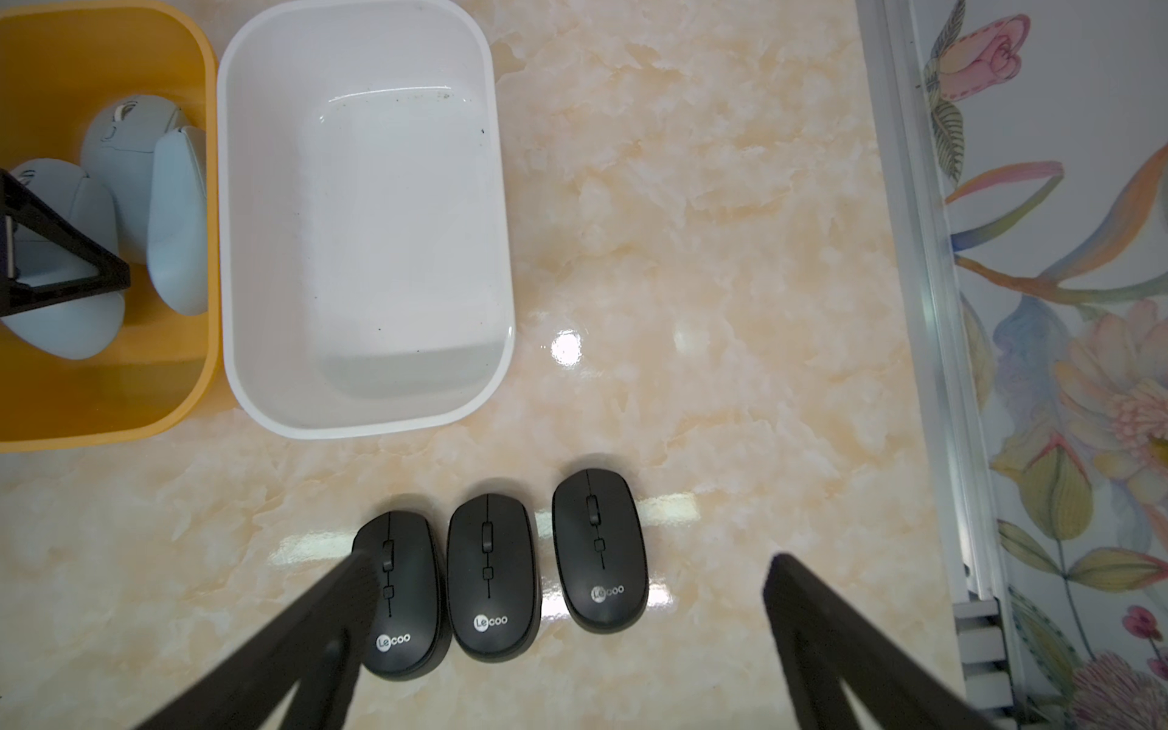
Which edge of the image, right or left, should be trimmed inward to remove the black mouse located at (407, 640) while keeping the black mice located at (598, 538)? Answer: left
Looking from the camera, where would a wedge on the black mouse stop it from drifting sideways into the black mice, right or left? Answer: right
